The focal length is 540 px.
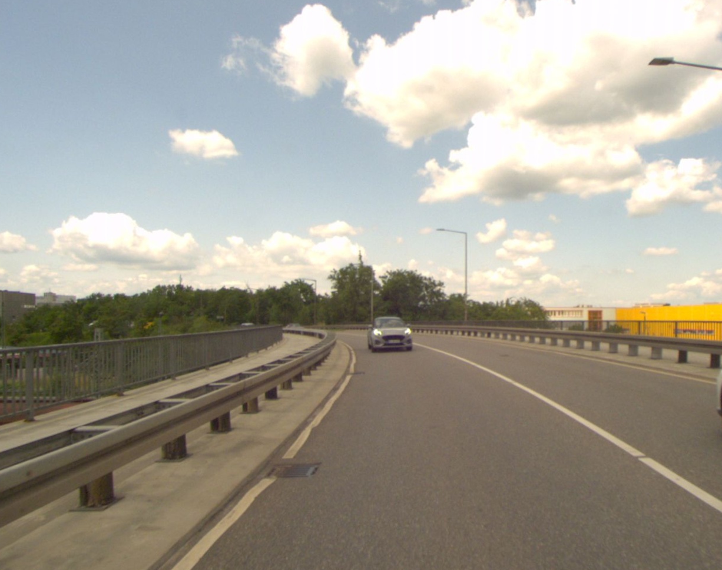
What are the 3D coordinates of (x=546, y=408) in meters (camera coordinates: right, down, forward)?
(3.17, 2.08, 8.60)

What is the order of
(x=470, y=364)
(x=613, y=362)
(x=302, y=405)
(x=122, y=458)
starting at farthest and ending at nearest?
(x=470, y=364) > (x=613, y=362) > (x=302, y=405) > (x=122, y=458)

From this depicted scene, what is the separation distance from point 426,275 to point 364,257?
33.9 ft

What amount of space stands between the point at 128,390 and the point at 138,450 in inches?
258

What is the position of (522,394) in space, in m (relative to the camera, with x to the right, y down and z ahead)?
(3.23, 2.17, 10.18)

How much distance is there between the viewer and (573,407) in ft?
28.0

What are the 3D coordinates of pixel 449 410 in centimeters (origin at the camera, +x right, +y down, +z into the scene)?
(157, 218, 910)

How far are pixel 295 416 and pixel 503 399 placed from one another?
3.89 meters

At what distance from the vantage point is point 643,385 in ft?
34.8

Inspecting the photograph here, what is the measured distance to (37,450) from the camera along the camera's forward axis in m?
6.86

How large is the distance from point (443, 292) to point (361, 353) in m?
51.6

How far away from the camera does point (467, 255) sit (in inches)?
1760

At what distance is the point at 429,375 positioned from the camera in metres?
14.3

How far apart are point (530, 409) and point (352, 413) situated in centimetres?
307

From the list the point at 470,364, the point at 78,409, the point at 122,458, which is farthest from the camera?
the point at 470,364

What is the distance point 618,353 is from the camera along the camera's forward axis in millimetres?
16257

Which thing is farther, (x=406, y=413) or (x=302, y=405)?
(x=302, y=405)

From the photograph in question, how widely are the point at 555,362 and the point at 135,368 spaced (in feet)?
38.5

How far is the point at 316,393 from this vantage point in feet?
37.6

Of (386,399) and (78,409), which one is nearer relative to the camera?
(78,409)

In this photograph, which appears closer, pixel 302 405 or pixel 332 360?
pixel 302 405

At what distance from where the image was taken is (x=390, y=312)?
256ft

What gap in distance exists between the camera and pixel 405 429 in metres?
7.70
